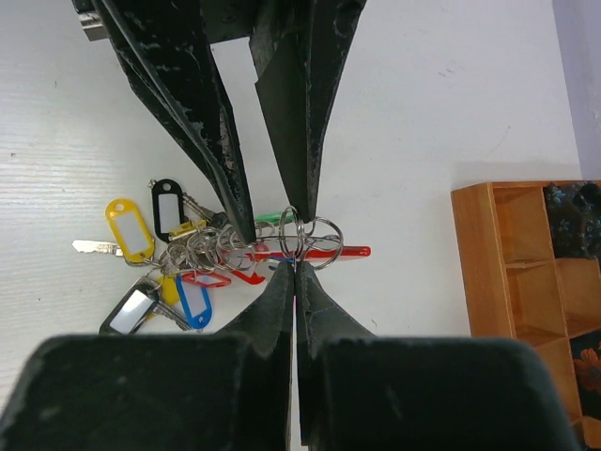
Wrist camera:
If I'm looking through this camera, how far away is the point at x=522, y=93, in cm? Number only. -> 48.7
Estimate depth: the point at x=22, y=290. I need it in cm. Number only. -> 23.5
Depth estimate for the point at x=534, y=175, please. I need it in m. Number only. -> 0.476
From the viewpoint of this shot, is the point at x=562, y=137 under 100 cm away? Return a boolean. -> True
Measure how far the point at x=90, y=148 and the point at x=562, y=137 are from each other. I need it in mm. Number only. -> 583
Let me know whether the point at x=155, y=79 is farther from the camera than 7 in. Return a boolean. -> False
